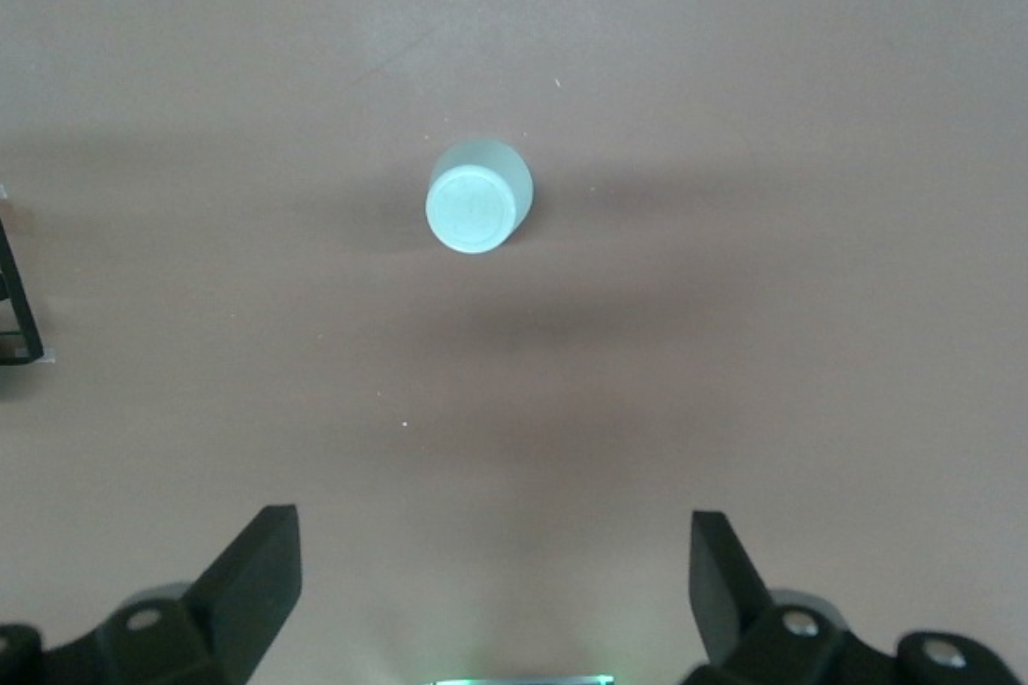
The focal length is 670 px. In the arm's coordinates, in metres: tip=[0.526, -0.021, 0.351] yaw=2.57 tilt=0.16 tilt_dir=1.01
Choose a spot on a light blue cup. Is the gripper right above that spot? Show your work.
Light blue cup: pixel (481, 182)
Going straight down, the gripper lands at: (524, 236)
Offset right in the picture ≈ -0.024 m
Offset up in the picture ≈ 0.051 m
Picture right, in the arm's axes = (cos(yaw), sin(yaw)) = (cos(2.57), sin(2.57)) = (-0.841, 0.541)
Picture up, in the arm's axes = (-sin(yaw), cos(yaw)) = (-0.541, -0.841)
Move = offset right × picture right + offset up × picture up = -0.024 × (-0.841, 0.541) + 0.051 × (-0.541, -0.841) = (-0.007, -0.056) m
Goal = tip + move = (0.526, -0.021) + (-0.007, -0.056) = (0.519, -0.077) m
Length of the move = √((-0.007)² + (-0.056)²) = 0.056 m
Lined up (within 0.02 m)? 0.056 ≥ 0.02, so no
